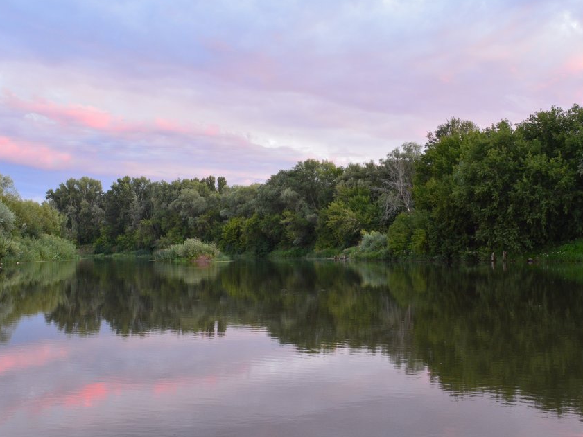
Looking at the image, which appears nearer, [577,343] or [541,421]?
[541,421]

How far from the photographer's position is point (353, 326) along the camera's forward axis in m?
11.6

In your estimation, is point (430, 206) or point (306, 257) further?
point (306, 257)

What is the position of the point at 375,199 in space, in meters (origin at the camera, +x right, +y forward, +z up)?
(9.33, 65.99, 2.11)

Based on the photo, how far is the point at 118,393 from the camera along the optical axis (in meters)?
6.58

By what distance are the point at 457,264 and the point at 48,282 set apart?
26.5m

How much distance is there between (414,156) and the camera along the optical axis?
60.1 meters

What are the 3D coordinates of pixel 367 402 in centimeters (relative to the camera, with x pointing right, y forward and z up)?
(79, 631, -193)

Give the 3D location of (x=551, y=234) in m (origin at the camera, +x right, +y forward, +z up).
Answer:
(17.28, 40.16, -1.03)

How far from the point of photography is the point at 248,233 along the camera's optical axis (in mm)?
79240

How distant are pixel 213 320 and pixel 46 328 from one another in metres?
3.42

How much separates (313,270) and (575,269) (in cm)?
1400

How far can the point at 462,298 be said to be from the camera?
16693 millimetres

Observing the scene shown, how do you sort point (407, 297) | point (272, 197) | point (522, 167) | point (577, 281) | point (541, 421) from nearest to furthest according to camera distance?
1. point (541, 421)
2. point (407, 297)
3. point (577, 281)
4. point (522, 167)
5. point (272, 197)

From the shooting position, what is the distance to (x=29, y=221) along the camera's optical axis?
183 feet

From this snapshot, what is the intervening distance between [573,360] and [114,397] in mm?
6086

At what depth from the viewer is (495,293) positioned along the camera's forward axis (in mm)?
18378

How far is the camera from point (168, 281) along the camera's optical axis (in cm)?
2576

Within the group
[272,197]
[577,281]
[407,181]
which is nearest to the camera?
[577,281]

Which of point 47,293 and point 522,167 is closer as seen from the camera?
point 47,293

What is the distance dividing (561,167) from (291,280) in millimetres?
21499

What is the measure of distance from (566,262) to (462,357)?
99.6ft

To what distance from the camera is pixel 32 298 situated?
1719 cm
